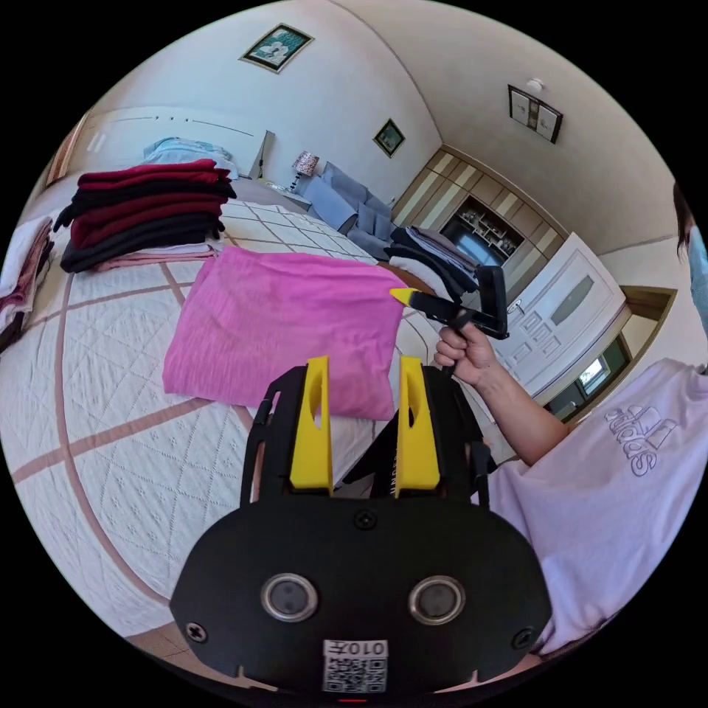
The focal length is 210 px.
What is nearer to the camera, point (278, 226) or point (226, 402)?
point (226, 402)

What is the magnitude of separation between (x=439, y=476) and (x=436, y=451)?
0.01m

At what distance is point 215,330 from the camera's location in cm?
21.7

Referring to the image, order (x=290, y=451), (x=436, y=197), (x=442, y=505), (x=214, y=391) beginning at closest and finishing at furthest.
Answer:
(x=442, y=505)
(x=290, y=451)
(x=214, y=391)
(x=436, y=197)

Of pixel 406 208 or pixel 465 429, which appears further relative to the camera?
pixel 406 208

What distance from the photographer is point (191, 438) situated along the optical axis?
0.482ft

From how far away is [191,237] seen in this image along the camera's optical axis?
0.26 meters

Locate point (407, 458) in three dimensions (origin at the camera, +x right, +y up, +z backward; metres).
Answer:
(0.018, -0.035, -0.068)

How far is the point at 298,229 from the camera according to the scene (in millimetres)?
751

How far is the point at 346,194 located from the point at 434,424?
301.0cm

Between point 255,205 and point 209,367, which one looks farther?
point 255,205

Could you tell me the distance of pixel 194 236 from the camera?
26.3 cm

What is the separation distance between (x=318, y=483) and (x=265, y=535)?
2.5cm

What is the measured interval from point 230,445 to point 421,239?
0.81 meters

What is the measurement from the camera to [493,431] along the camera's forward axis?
6.718 ft

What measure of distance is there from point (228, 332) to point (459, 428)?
257mm

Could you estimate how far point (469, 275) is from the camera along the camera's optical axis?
2.137 ft

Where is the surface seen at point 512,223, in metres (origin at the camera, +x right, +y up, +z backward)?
(2.812, 2.463, -2.562)

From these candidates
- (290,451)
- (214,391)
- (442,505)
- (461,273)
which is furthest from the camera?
(461,273)

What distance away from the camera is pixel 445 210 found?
3.13m

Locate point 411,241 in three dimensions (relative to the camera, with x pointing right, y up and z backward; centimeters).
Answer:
(20.6, 45.0, -68.8)

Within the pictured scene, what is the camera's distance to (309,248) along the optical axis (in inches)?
25.32

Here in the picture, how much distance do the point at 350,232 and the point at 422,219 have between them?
8.000ft
